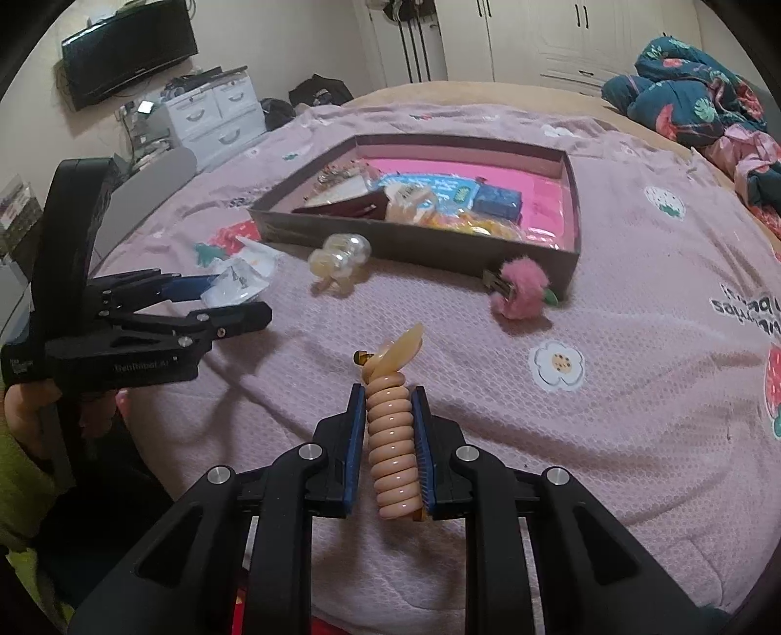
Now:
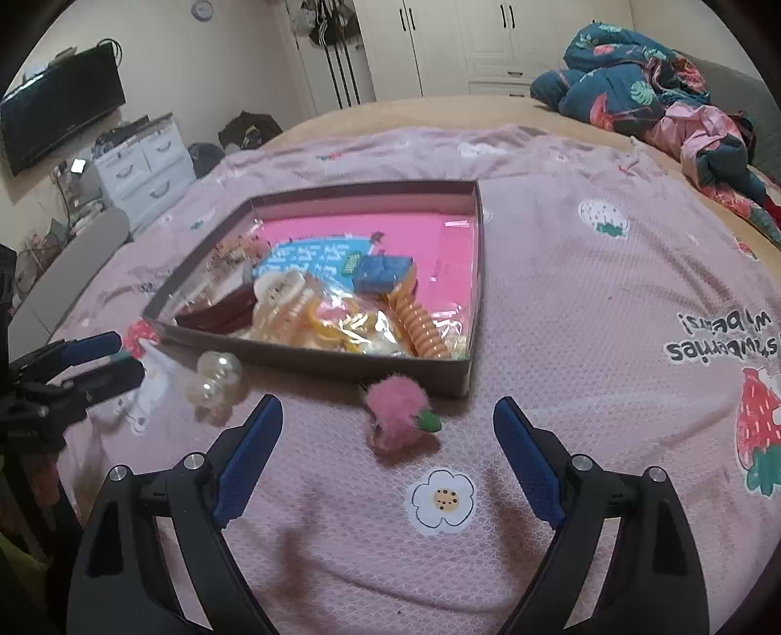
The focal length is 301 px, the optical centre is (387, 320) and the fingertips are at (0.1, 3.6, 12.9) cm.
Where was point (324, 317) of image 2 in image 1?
[447, 222]
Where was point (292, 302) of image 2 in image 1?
[423, 203]
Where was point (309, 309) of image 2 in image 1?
[431, 217]
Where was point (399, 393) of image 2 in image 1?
[530, 268]
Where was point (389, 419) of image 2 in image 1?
[525, 283]
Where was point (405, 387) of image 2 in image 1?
[534, 266]
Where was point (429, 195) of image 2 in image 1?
[523, 156]
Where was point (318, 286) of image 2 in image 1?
[436, 203]
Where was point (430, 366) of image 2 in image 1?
[551, 255]
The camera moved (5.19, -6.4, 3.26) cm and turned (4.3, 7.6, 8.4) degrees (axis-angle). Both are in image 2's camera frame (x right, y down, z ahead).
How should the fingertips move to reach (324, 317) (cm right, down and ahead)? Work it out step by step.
In image 1: (447, 222)
Lens distortion: too large to triangulate
Depth by eye ≈ 21.1 cm
Right of the camera = (x - centre x) · depth / focal length = (324 - 387) · 21.1 / 301 = -4.4 cm
Down from the camera = (y - centre y) · depth / focal length = (317 - 320) · 21.1 / 301 = -0.2 cm
Offset = (right, down, depth) - fingertips = (-4.4, -0.2, 21.1) - (0.1, 3.6, 12.9) = (-4.5, -3.8, 8.2) cm
Between the fingers? no
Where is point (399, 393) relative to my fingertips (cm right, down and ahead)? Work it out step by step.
In image 1: (530, 268)
Lens distortion: too large to triangulate
Depth by eye ≈ 14.0 cm
Right of the camera = (x - centre x) · depth / focal length = (399 - 387) · 14.0 / 301 = 0.6 cm
Down from the camera = (y - centre y) · depth / focal length = (393 - 320) · 14.0 / 301 = 3.4 cm
Offset = (right, down, depth) - fingertips = (0.6, 3.4, 14.0) - (0.1, 3.6, 12.9) = (0.5, -0.2, 1.1) cm
Between the fingers? maybe
